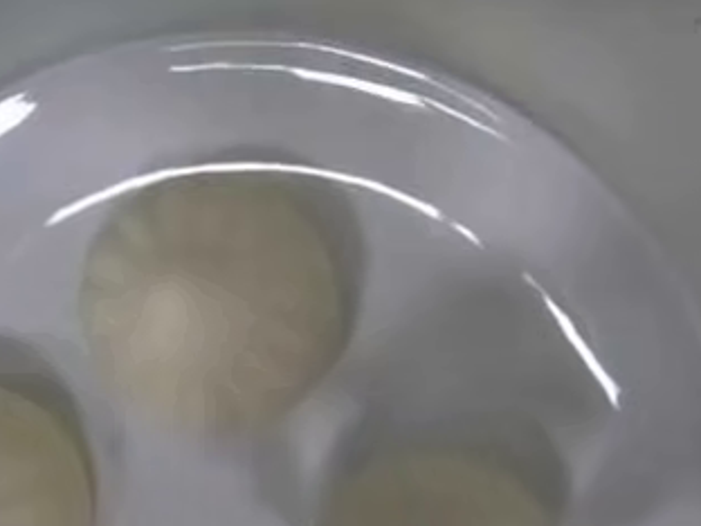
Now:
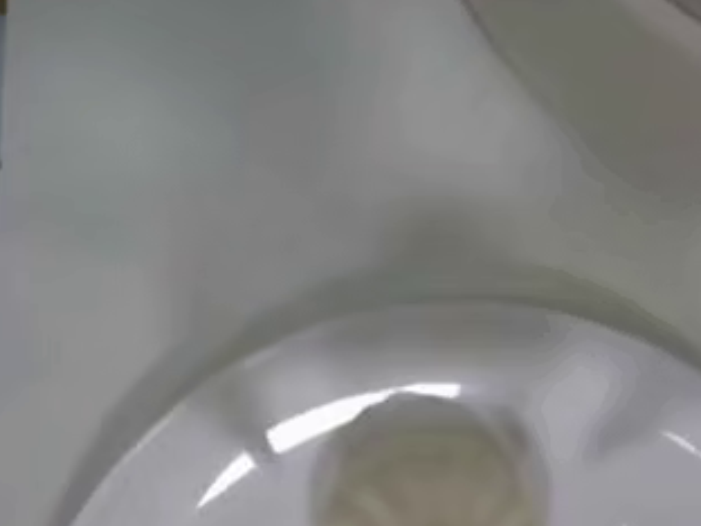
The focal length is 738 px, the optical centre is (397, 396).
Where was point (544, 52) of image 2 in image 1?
out of view
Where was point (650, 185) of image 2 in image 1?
out of view
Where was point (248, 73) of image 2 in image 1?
out of view
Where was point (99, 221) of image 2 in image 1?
out of view
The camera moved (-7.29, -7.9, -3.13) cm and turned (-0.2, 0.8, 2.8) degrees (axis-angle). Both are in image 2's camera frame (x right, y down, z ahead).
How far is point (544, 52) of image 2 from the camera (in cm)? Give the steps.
In image 1: out of view, so can't triangulate
Estimated depth ≈ 29.4 cm
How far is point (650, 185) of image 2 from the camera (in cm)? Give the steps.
In image 1: out of view, so can't triangulate
Estimated depth ≈ 29.1 cm
